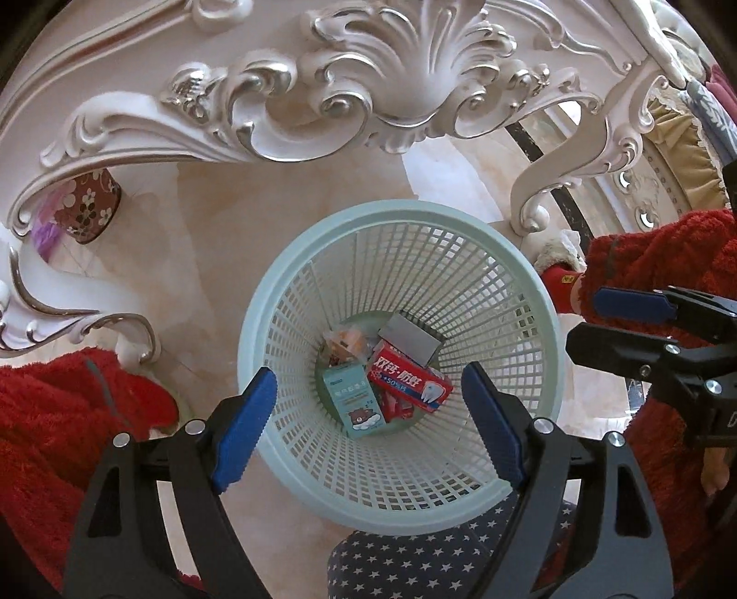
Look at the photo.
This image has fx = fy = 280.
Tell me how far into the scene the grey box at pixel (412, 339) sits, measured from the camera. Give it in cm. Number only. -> 36.0
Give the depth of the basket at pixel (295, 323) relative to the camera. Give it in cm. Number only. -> 23.5
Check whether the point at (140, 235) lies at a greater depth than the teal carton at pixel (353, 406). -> yep
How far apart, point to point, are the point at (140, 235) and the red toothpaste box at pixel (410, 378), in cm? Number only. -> 54.3
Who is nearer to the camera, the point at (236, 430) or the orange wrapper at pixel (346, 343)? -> point at (236, 430)
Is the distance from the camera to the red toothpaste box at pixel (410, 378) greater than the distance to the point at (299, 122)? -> yep
